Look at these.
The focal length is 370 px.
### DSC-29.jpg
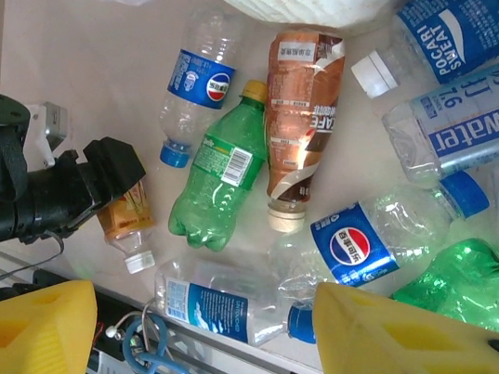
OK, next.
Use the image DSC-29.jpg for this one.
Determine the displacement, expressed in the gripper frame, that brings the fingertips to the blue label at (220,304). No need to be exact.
Right 15 millimetres; down 175 millimetres; forward 161 millimetres.
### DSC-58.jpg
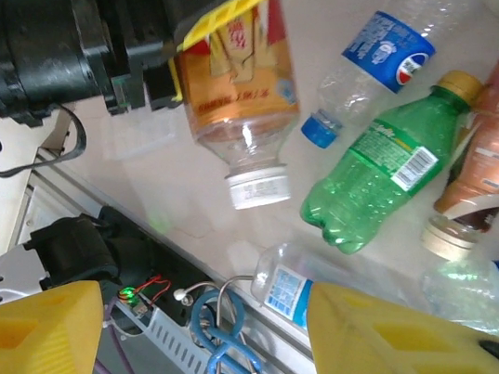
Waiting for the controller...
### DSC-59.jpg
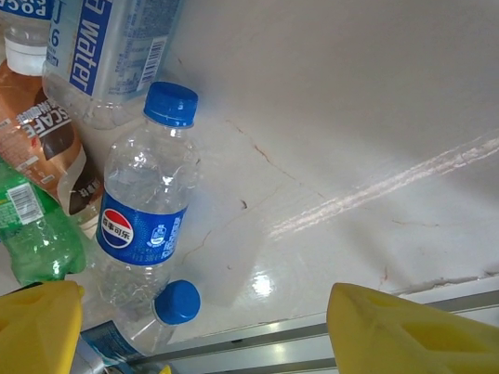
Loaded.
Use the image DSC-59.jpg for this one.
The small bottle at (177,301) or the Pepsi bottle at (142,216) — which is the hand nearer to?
The Pepsi bottle.
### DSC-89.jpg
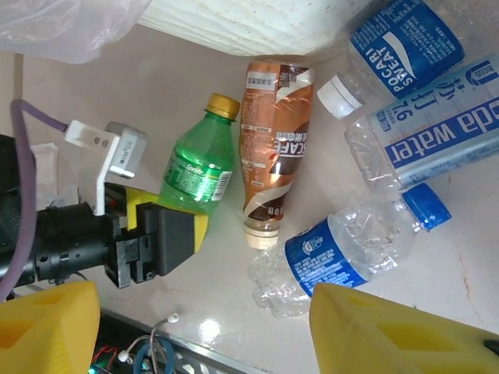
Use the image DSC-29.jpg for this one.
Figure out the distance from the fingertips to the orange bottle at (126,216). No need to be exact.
310 millimetres.
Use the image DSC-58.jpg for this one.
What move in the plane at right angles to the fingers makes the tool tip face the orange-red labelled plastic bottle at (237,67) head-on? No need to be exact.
Right 15 millimetres; up 39 millimetres.
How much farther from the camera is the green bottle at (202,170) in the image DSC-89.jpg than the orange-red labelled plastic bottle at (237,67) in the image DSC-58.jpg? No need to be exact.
164 millimetres.
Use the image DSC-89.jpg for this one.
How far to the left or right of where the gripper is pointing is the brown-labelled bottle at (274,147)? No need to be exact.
Right 57 millimetres.
